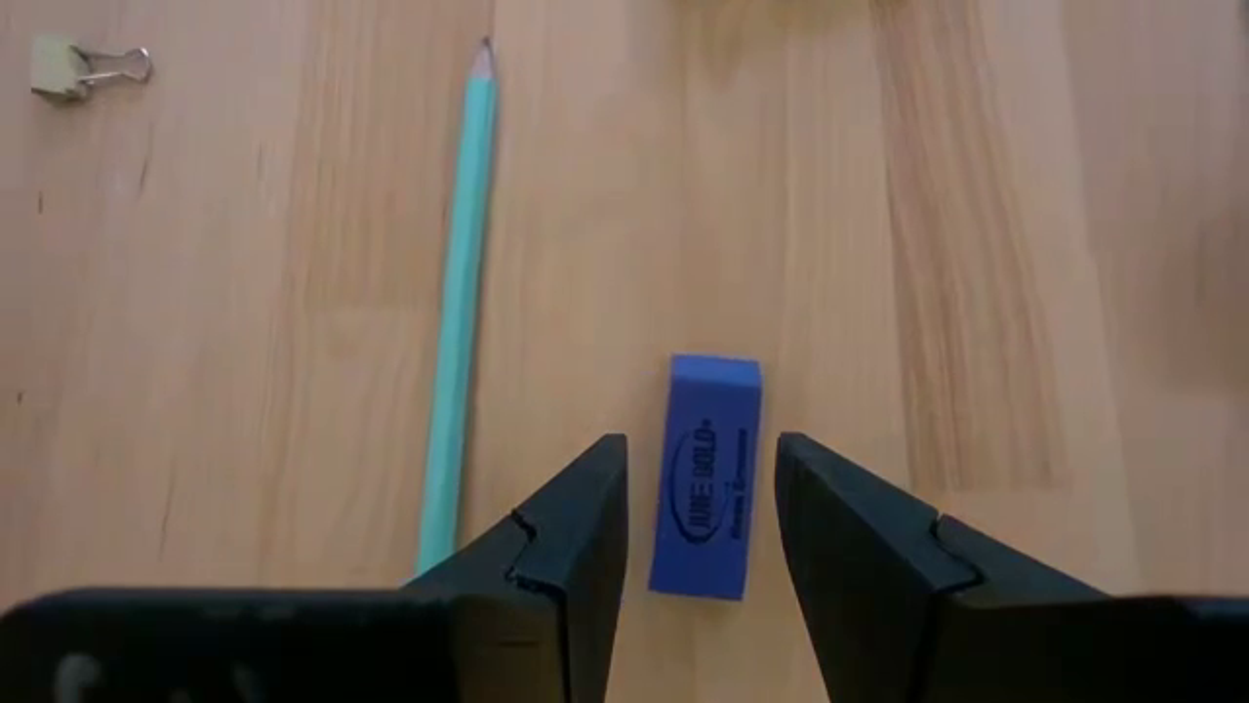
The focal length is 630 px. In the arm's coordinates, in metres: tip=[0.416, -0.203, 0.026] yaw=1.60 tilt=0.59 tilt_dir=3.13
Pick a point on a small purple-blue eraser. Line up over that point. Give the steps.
Small purple-blue eraser: pixel (707, 475)
Going straight down, the gripper lands at: (675, 477)
Gap right in the image ≈ 0.007 m
Gap up in the image ≈ 0.000 m
Image right, in the arm's axes = (cos(yaw), sin(yaw)) = (cos(1.60), sin(1.60)) = (-0.029, 1.000)
Image up, in the arm's axes = (-sin(yaw), cos(yaw)) = (-1.000, -0.029)
Move = gap right × image right + gap up × image up = 0.007 × (-0.029, 1.000) + 0.000 × (-1.000, -0.029) = (0.000, 0.007) m
Goal = tip + move = (0.416, -0.203) + (0.000, 0.007) = (0.416, -0.196) m
Distance to move = √(0.000² + 0.007²) = 0.007 m
Lined up before the move (within 0.02 m)? 0.007 < 0.02, so yes
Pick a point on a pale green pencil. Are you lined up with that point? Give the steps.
Pale green pencil: pixel (459, 293)
Going straight down, the gripper lands at: (675, 477)
Gap right in the image ≈ -0.049 m
Gap up in the image ≈ 0.042 m
Image right, in the arm's axes = (cos(yaw), sin(yaw)) = (cos(1.60), sin(1.60)) = (-0.029, 1.000)
Image up, in the arm's axes = (-sin(yaw), cos(yaw)) = (-1.000, -0.029)
Move = gap right × image right + gap up × image up = -0.049 × (-0.029, 1.000) + 0.042 × (-1.000, -0.029) = (-0.041, -0.050) m
Goal = tip + move = (0.416, -0.203) + (-0.041, -0.050) = (0.375, -0.253) m
Distance to move = √((-0.041)² + (-0.050)²) = 0.065 m
Lined up (within 0.02 m)? 0.065 ≥ 0.02, so no
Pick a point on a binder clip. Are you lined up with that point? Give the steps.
Binder clip: pixel (71, 71)
Going straight down, the gripper lands at: (675, 477)
Gap right in the image ≈ -0.149 m
Gap up in the image ≈ 0.100 m
Image right, in the arm's axes = (cos(yaw), sin(yaw)) = (cos(1.60), sin(1.60)) = (-0.029, 1.000)
Image up, in the arm's axes = (-sin(yaw), cos(yaw)) = (-1.000, -0.029)
Move = gap right × image right + gap up × image up = -0.149 × (-0.029, 1.000) + 0.100 × (-1.000, -0.029) = (-0.096, -0.152) m
Goal = tip + move = (0.416, -0.203) + (-0.096, -0.152) = (0.320, -0.355) m
Distance to move = √((-0.096)² + (-0.152)²) = 0.180 m
Lined up (within 0.02 m)? 0.180 ≥ 0.02, so no
